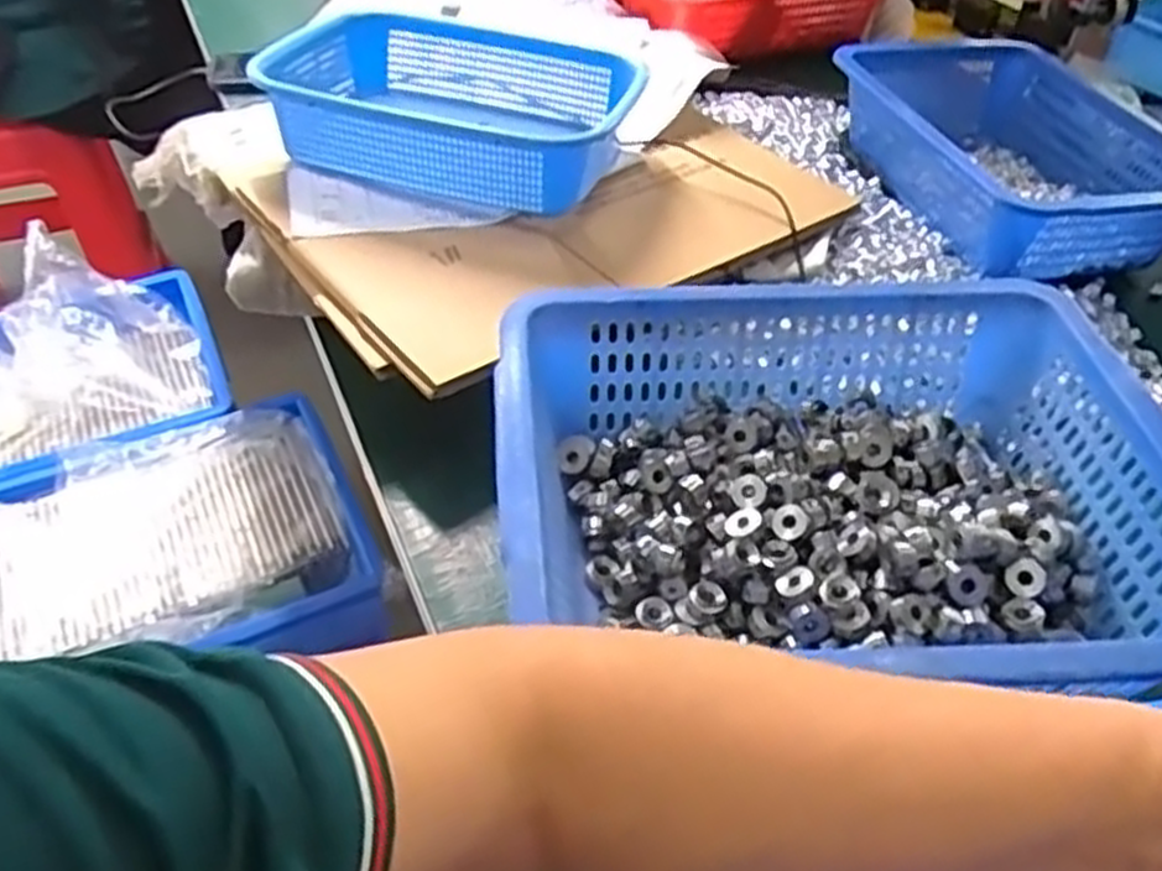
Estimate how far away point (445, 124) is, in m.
0.774
